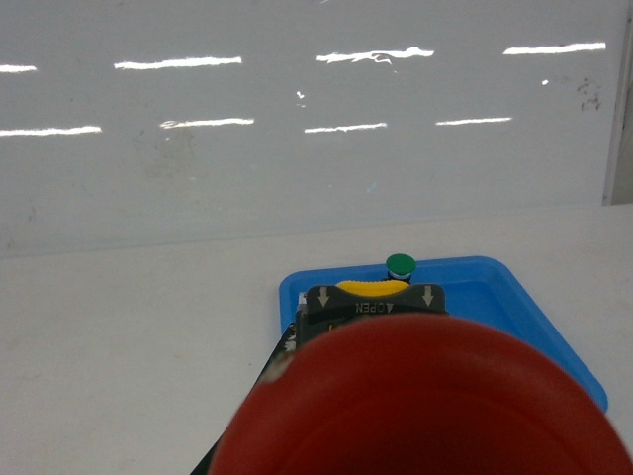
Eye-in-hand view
Measured from the camera, point (x=76, y=230) sits behind point (x=218, y=458) by 23.9 in.
The photo places point (x=455, y=30) at a depth of 25.6 in.
Point (x=171, y=385) is at a depth of 18.0 in.
A string stretched from point (x=171, y=385) to point (x=538, y=257) would measure 22.4 in.
